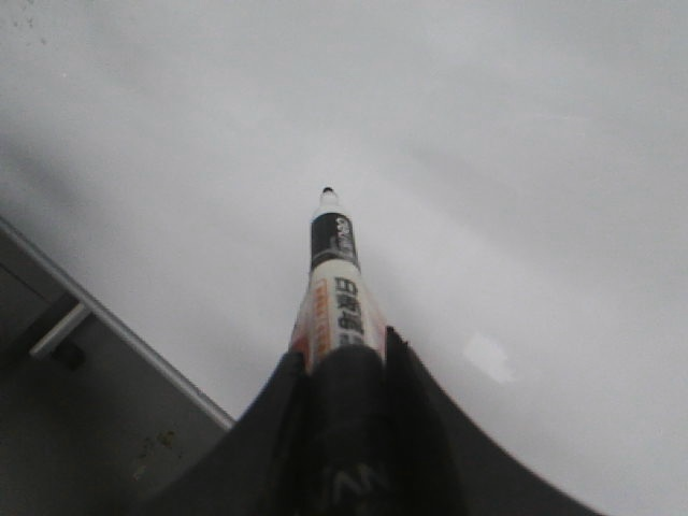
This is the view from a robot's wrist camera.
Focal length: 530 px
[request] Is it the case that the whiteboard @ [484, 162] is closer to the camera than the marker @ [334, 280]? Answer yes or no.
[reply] no
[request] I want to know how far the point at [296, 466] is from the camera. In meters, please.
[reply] approximately 0.076 m
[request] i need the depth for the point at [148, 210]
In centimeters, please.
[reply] approximately 41.8 cm
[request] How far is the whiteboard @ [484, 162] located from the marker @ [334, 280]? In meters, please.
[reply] approximately 0.135 m
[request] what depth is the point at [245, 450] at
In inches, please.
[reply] approximately 3.0 in
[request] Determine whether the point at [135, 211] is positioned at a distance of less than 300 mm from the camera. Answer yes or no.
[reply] no
